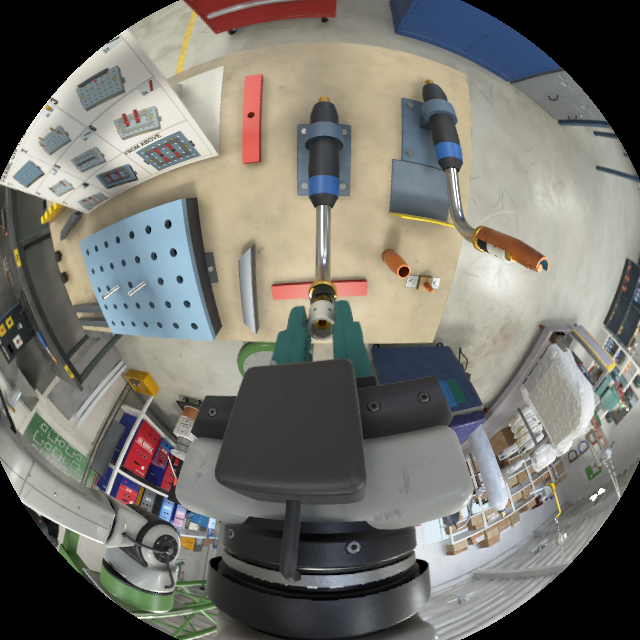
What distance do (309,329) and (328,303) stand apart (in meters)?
0.026

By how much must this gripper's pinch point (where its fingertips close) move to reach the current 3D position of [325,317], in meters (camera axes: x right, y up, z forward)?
(0.002, 0.001, -0.016)

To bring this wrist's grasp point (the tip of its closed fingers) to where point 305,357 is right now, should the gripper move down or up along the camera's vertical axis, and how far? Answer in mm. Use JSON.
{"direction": "down", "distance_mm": 24}

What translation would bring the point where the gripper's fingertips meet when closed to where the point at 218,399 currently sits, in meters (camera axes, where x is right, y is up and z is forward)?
(-0.043, -0.033, -0.083)

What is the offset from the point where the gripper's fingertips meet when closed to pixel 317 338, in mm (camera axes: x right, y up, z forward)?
(-3, -14, -6)

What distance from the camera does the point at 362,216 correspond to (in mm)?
302

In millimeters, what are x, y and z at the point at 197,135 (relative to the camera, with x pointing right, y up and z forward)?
(-171, 258, 177)

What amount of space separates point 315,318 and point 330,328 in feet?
0.063

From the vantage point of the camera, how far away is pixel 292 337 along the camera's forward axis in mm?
120

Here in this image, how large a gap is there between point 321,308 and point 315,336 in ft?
0.067

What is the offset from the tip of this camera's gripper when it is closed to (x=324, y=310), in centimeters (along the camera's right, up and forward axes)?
(0.1, 0.6, -1.0)

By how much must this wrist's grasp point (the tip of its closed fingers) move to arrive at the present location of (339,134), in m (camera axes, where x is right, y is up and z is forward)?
(0.021, 0.220, 0.023)

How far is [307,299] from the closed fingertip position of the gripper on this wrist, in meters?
0.233

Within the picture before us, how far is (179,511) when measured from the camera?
179.1cm

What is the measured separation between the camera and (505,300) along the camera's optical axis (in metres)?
1.305

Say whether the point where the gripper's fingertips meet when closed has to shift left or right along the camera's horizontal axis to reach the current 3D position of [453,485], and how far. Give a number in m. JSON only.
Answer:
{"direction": "right", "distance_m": 0.033}

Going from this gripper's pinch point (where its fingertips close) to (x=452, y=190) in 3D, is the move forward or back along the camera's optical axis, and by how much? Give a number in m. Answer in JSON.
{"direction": "forward", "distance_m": 0.025}

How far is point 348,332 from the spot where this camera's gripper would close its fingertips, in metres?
0.046

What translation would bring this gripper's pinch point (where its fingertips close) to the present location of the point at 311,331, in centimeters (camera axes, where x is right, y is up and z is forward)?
(-0.8, -0.9, -0.9)

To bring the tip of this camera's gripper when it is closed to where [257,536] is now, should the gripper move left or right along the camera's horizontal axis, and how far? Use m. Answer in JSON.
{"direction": "left", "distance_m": 0.016}
